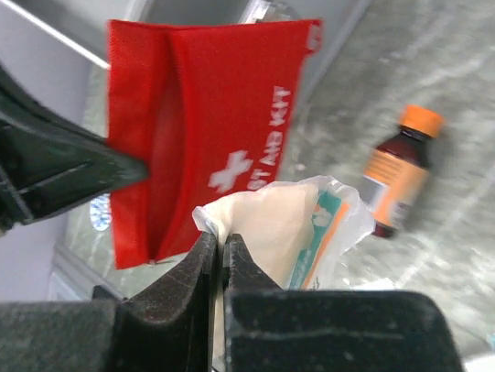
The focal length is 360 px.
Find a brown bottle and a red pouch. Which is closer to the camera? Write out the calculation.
Brown bottle: at (397, 169), depth ≈ 26.0 cm
Red pouch: at (204, 95), depth ≈ 20.1 cm
Compare the depths: 20.1 < 26.0
Answer: red pouch
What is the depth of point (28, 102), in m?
0.225
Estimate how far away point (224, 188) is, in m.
0.246
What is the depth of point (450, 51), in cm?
27.8
